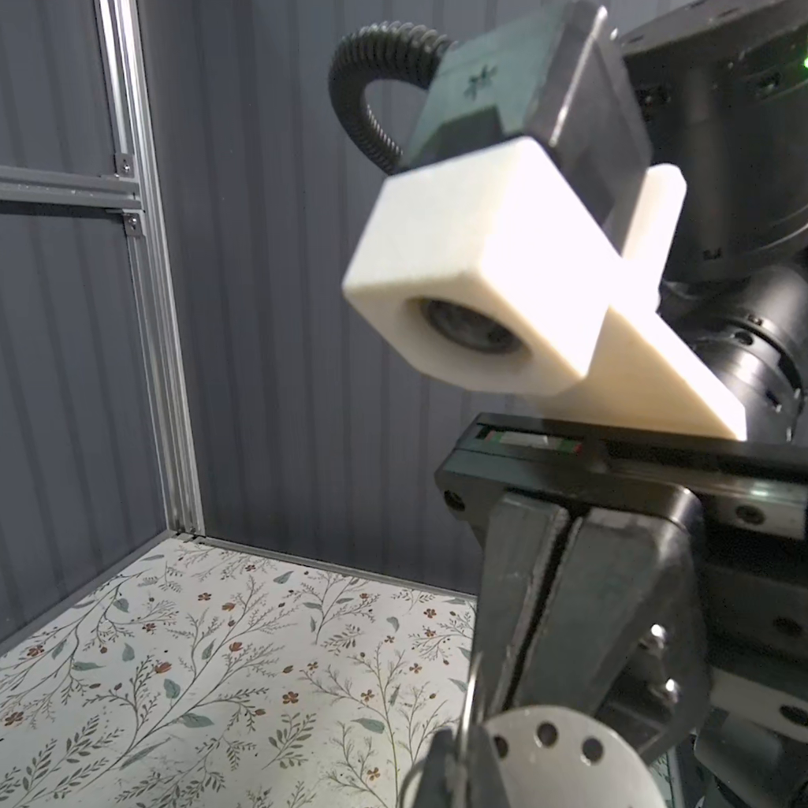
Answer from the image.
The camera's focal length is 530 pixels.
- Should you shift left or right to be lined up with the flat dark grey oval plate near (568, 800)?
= right
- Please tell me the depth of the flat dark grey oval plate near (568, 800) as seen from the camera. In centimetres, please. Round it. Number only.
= 9
